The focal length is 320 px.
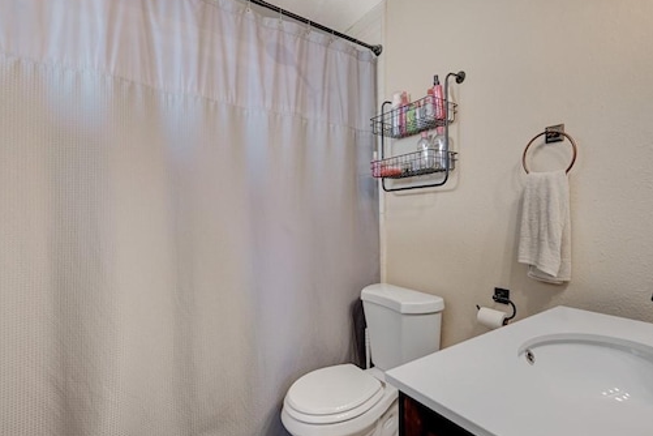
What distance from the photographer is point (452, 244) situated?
1417 mm

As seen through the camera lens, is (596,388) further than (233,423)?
No

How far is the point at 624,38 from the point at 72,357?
2.02m

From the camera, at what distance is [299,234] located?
5.22ft

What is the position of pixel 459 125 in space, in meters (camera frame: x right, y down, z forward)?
(0.60, -0.41, 1.39)

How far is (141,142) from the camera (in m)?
1.28

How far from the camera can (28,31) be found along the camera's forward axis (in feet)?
3.69

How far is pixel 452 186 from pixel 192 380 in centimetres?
136

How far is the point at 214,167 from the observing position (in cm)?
141

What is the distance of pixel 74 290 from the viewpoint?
3.87ft

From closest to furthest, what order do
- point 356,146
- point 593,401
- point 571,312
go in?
point 593,401 < point 571,312 < point 356,146

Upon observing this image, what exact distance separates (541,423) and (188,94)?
1492 mm

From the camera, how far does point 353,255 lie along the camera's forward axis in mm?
1748

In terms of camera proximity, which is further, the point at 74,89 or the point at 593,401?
the point at 74,89

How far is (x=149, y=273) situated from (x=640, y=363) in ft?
4.95

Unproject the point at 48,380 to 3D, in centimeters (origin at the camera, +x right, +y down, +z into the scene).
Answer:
(-88, 52, 114)

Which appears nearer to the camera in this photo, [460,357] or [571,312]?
[460,357]

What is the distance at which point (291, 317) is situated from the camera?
1556 millimetres

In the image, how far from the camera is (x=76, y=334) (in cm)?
118

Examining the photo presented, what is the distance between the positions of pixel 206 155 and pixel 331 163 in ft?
1.97

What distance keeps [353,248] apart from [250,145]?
736 millimetres

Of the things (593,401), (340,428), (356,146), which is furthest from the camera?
(356,146)

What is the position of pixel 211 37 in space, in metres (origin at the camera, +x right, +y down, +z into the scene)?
(-0.47, -0.76, 1.42)
